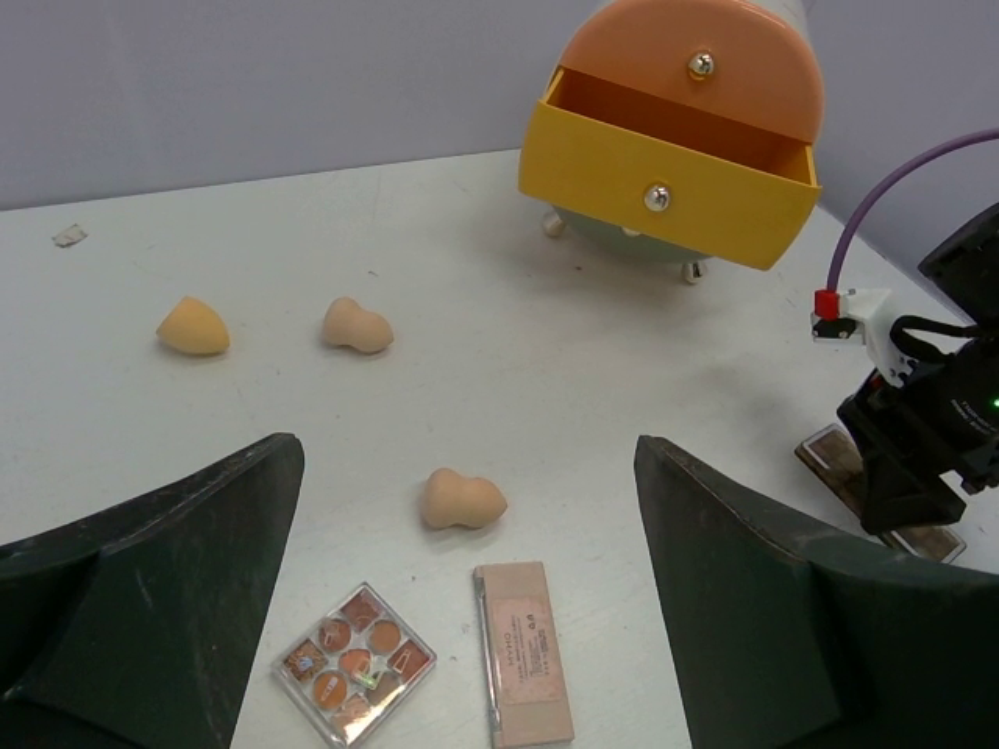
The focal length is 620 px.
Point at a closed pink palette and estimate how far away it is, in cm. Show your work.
Location: (523, 653)
Edges: (483, 659), (557, 650)
Apparent size = sqrt((557 - 483)**2 + (659 - 650)**2) = 75 px
Physical size ~ 4.5 cm
Depth = focal length * physical size / apparent size = 620 * 4.5 / 75 = 37.2 cm
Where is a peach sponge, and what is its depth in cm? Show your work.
Location: (462, 500)
Edges: (420, 499), (506, 499)
Apparent size = 506 - 420 = 86 px
Physical size ~ 5.8 cm
Depth = focal length * physical size / apparent size = 620 * 5.8 / 86 = 41.8 cm
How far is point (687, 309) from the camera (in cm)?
60.7
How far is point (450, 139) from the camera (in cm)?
70.7
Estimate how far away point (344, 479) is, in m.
0.431
